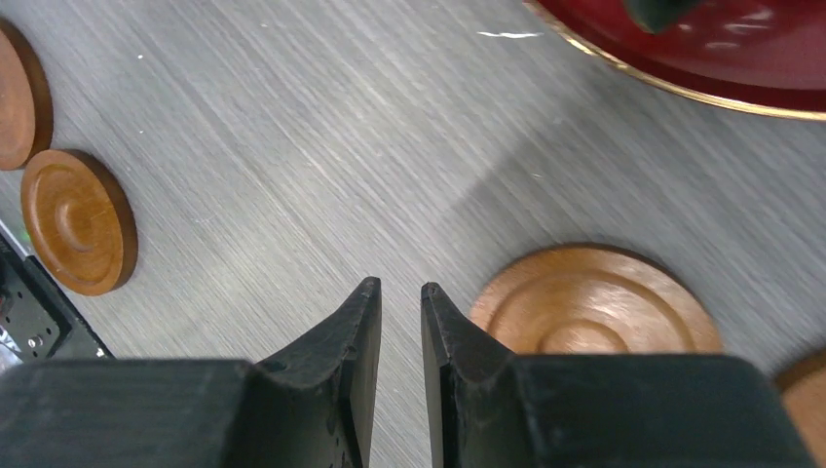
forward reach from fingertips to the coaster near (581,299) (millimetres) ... 17
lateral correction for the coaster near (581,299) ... right
